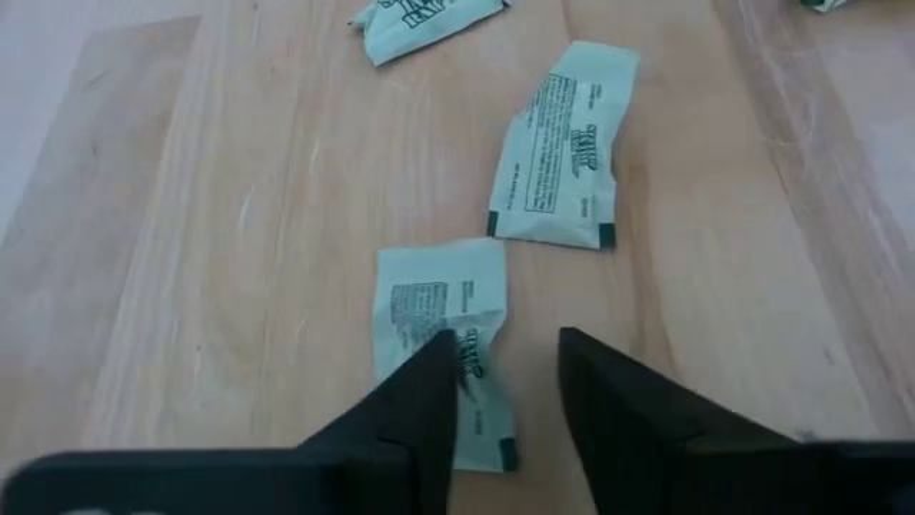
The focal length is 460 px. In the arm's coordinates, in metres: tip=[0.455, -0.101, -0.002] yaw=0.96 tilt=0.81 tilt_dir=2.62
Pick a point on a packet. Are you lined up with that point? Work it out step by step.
Packet: pixel (472, 375)
Going straight down, the gripper lands at: (504, 346)
Error right in the picture ≈ -0.008 m
Error up in the picture ≈ -0.008 m
Picture right, in the arm's axes = (cos(yaw), sin(yaw)) = (cos(0.96), sin(0.96)) = (0.574, 0.819)
Picture up, in the arm's axes = (-sin(yaw), cos(yaw)) = (-0.819, 0.574)
Move = error right × picture right + error up × picture up = -0.008 × (0.574, 0.819) + (-0.008) × (-0.819, 0.574) = (0.002, -0.011) m
New position = tip + move = (0.455, -0.101) + (0.002, -0.011) = (0.457, -0.112) m
Length of the move = √(0.002² + (-0.011)²) = 0.011 m
Lined up (within 0.02 m)? 0.011 < 0.02, so yes
